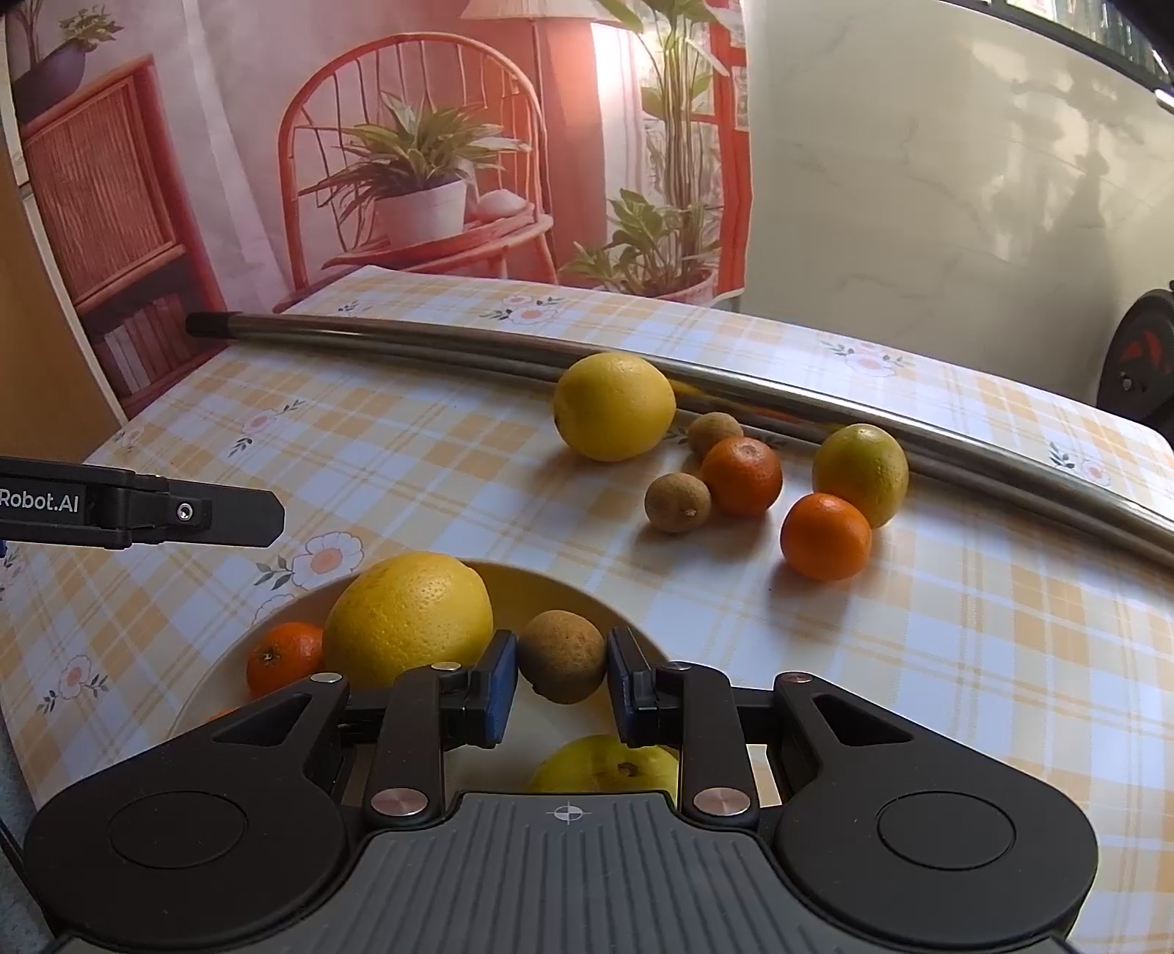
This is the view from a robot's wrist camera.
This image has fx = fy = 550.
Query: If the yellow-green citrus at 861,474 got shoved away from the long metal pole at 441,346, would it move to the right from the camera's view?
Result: yes
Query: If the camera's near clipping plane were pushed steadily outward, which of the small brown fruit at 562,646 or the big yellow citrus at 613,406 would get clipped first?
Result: the small brown fruit
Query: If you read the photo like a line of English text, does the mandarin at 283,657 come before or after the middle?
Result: before
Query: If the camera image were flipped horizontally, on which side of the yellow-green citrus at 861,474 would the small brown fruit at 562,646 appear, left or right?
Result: right
